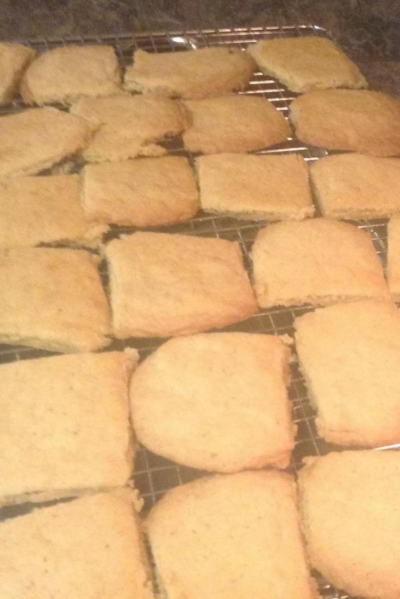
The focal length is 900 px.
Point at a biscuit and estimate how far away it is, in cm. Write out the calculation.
Position in the image: (216, 402)
Edge pixels: (131, 395), (290, 408)
Span in pixels = √((290 − 131)² + (408 − 395)²) = 160 px
True span ≈ 6.5 cm
Distance from the camera = focal length × true span / span in pixels = 900 × 6.5 / 160 = 36.6 cm
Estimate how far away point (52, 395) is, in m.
0.362
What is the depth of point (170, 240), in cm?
40.8
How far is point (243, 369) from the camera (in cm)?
37.5
